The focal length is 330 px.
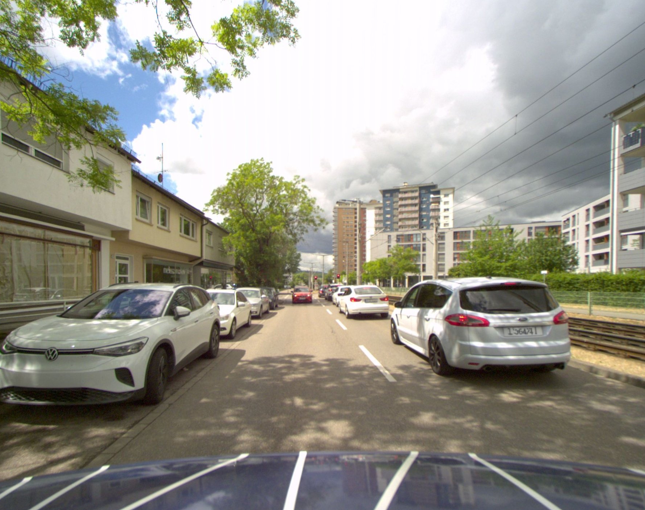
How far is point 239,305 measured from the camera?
34.3 feet

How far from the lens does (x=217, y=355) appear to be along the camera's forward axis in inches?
286

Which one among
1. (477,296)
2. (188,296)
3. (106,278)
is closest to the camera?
(477,296)

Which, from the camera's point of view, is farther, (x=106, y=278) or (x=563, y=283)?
(x=563, y=283)

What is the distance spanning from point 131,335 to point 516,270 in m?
32.5

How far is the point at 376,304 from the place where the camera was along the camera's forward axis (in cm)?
1392

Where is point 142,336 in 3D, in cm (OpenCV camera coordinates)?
(-235, 106, 407)

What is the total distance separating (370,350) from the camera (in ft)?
27.3

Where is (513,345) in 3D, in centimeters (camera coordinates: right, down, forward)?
(268, 129, 473)

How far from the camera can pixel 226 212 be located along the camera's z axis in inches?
1078

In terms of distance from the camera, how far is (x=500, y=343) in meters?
4.63

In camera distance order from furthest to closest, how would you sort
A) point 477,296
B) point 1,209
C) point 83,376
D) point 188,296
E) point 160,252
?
1. point 160,252
2. point 1,209
3. point 188,296
4. point 477,296
5. point 83,376

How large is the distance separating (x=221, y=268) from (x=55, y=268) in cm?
2258

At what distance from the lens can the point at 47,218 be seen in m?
10.4

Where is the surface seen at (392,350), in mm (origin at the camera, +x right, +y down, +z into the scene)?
(1752, 2457, 8354)

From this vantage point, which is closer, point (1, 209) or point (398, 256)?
point (1, 209)

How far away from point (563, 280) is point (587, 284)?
2032mm

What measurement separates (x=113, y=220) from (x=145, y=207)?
12.2 ft

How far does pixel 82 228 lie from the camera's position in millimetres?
12002

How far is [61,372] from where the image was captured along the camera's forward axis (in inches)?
131

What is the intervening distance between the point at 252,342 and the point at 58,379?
647 cm

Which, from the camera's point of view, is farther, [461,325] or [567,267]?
[567,267]

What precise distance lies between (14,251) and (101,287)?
476 centimetres
